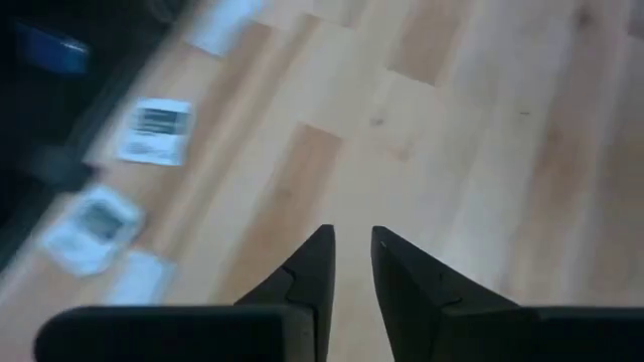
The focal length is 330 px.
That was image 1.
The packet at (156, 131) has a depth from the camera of 262 mm.
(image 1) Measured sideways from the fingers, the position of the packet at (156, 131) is 146 mm left.
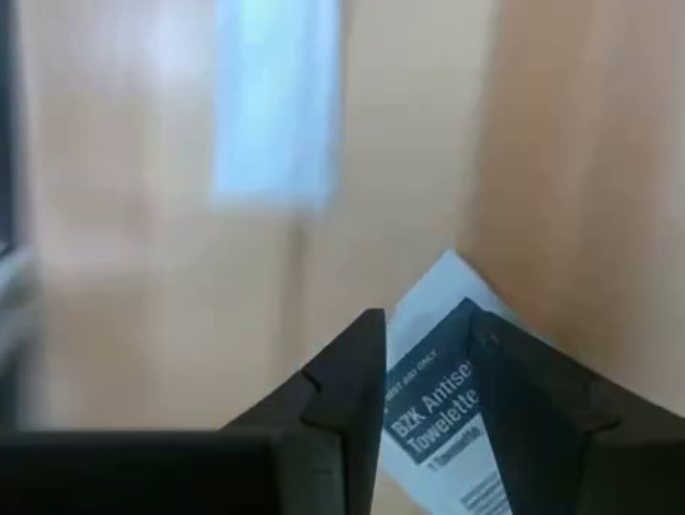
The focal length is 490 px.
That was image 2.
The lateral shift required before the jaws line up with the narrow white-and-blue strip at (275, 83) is 34 mm left.
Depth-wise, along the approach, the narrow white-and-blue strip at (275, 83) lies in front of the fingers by 12 mm.
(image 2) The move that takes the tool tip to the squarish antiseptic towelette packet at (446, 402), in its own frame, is 3 mm right, 12 mm down and 11 mm back.
